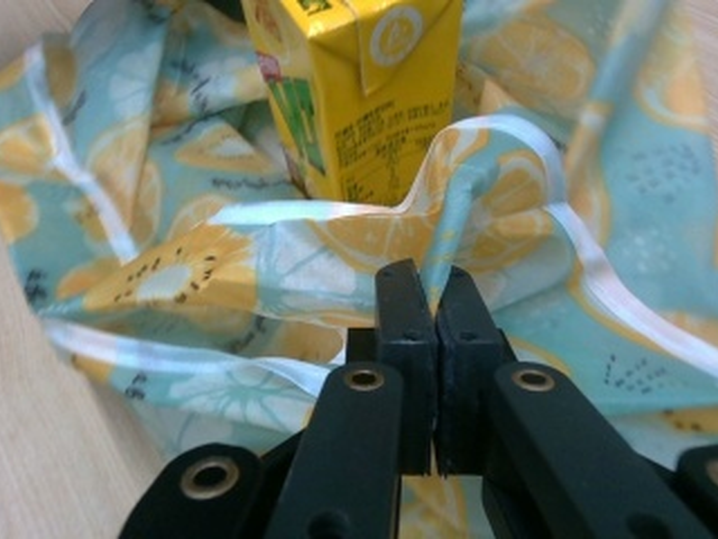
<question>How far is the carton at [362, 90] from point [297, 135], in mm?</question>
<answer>45mm.</answer>
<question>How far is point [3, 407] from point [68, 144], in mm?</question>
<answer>113mm.</answer>
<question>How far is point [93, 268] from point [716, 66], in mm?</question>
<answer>309mm.</answer>
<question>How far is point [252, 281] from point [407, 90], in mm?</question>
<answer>66mm.</answer>
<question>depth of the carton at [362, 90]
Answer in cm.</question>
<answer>12.4cm.</answer>
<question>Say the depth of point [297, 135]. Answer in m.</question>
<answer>0.164m.</answer>
